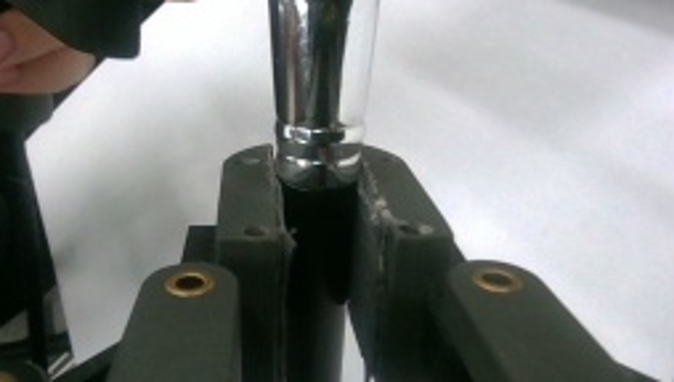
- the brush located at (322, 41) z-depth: 8.3 centimetres
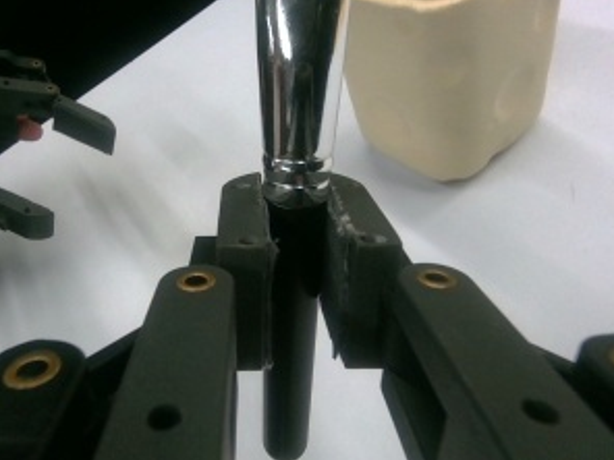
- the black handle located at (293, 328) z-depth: 10.4 centimetres
